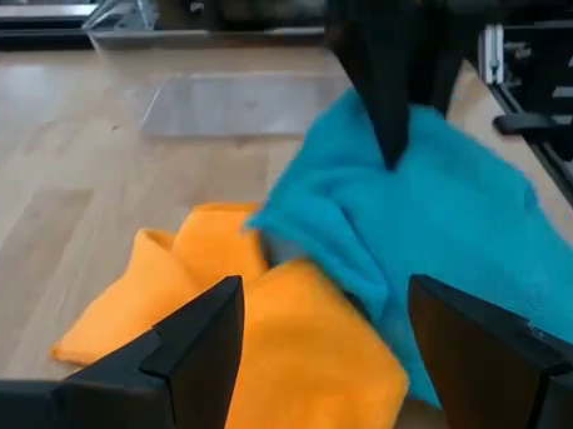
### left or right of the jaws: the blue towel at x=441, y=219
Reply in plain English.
I'm going with right.

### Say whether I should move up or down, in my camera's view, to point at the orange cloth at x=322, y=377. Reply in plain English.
Down, as the camera sees it.

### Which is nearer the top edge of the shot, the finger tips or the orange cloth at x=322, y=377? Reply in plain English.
The finger tips are closer to the top edge than the orange cloth at x=322, y=377.

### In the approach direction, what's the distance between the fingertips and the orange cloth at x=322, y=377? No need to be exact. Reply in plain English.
Something like 5 centimeters.

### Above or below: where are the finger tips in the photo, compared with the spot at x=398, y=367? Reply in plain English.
In the photo, the finger tips are above the spot at x=398, y=367.

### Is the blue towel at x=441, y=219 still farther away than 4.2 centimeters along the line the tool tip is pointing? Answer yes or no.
Yes.

